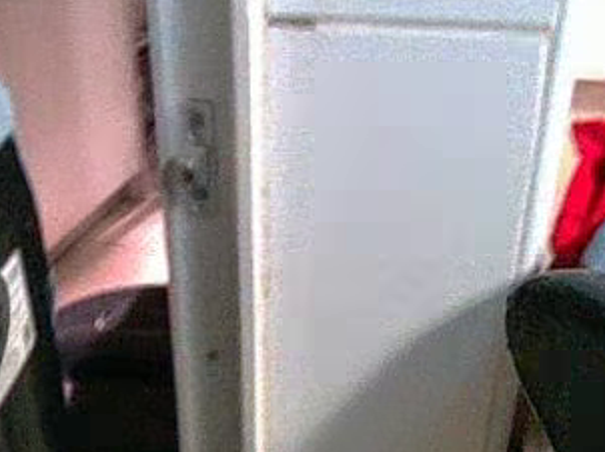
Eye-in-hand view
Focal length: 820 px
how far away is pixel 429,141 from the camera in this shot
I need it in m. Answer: 0.377 m
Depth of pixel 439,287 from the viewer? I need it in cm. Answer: 41.0 cm
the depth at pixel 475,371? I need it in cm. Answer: 42.7 cm
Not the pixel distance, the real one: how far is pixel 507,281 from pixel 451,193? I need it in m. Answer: 0.053 m
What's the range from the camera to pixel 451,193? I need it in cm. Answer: 38.6 cm
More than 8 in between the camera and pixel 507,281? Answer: yes
